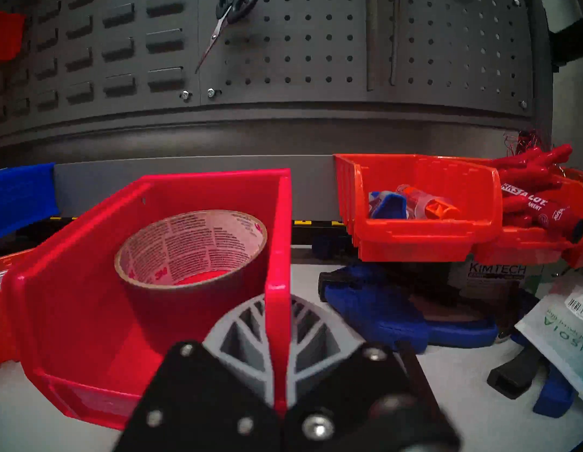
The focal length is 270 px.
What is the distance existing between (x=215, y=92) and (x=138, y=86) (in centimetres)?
11.1

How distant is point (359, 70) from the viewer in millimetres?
309

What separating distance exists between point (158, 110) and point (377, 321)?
0.371 metres

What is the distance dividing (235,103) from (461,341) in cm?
36.2

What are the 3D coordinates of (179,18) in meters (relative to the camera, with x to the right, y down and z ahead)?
(-0.143, -0.269, 0.296)

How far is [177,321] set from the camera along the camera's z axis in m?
0.114

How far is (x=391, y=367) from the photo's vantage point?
6.3 centimetres

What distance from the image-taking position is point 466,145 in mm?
430

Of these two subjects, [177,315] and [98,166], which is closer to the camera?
[177,315]

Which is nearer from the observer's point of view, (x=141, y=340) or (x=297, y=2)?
(x=141, y=340)

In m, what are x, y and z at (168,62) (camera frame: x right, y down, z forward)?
(-0.160, -0.216, 0.314)

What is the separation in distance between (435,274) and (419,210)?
0.134 meters

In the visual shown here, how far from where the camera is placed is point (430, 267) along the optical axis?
1.053ft

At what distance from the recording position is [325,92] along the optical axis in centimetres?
31.9

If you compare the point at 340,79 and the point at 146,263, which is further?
the point at 340,79

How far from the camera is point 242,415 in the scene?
4.9cm

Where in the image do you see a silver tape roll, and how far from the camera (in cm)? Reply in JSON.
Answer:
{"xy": [192, 248], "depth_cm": 17.8}

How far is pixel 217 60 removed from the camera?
12.32 inches
